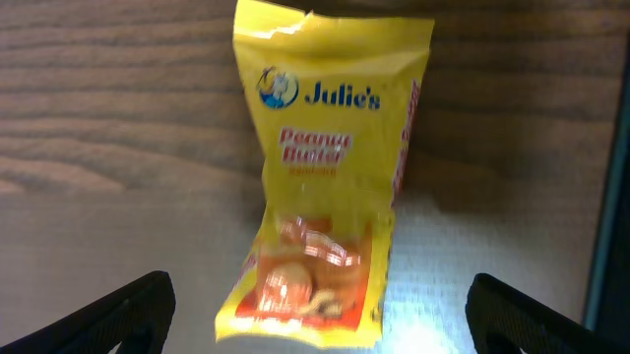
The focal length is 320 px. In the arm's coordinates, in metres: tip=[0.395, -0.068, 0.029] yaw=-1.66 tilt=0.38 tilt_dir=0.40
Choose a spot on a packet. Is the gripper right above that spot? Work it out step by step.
Packet: at (331, 69)
Where the gripper would land: (321, 273)
Offset right in the image ≈ 0.002 m
Offset up in the image ≈ 0.066 m
Image right, in the arm's axes = (cos(yaw), sin(yaw)) = (cos(-1.66), sin(-1.66)) = (-0.089, -0.996)
Image up, in the arm's axes = (-sin(yaw), cos(yaw)) = (0.996, -0.089)
Move = offset right · image right + offset up · image up = 0.002 · (-0.089, -0.996) + 0.066 · (0.996, -0.089) = (0.066, -0.008) m
New position = tip + move = (0.395, -0.068) + (0.066, -0.008) = (0.461, -0.076) m
Distance to move = √(0.066² + (-0.008)²) = 0.066 m
Lined up (within 0.02 m)? 0.066 ≥ 0.02, so no
